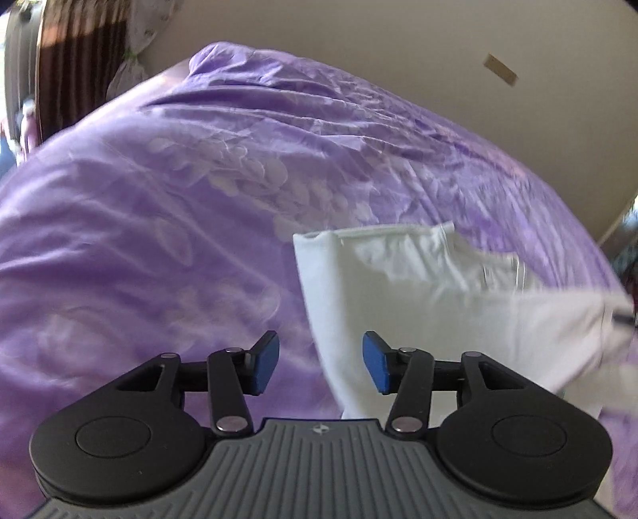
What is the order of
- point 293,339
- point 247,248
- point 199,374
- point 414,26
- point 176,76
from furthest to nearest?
1. point 414,26
2. point 176,76
3. point 247,248
4. point 293,339
5. point 199,374

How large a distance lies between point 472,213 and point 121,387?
55.0 centimetres

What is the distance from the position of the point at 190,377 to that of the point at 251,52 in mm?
643

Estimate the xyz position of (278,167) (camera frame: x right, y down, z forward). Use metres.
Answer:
(-0.045, -0.109, 0.313)

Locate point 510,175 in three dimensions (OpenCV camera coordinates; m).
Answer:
(0.649, -0.306, 0.816)

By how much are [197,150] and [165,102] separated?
17.2 cm

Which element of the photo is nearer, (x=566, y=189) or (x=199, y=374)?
(x=199, y=374)

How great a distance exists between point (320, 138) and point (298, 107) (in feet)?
0.358

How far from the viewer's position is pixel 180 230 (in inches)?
8.65

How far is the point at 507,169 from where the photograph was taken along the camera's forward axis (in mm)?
832

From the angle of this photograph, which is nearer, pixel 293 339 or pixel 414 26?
pixel 293 339

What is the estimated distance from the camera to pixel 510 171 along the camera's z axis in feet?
2.725

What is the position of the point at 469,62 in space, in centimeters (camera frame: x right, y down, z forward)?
(87.5, -118.5, 125.6)

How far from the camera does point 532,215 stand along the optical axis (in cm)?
67.9

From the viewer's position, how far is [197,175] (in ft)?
0.825

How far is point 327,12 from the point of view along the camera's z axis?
111.6 centimetres

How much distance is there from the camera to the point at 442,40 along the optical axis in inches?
46.78

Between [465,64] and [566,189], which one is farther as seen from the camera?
[566,189]

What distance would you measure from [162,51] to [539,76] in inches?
90.59

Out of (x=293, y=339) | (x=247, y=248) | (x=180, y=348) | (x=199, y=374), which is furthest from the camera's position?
(x=247, y=248)

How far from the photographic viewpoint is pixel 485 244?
43.7 centimetres

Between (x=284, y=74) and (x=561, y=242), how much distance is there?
2.614ft

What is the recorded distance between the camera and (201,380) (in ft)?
0.284
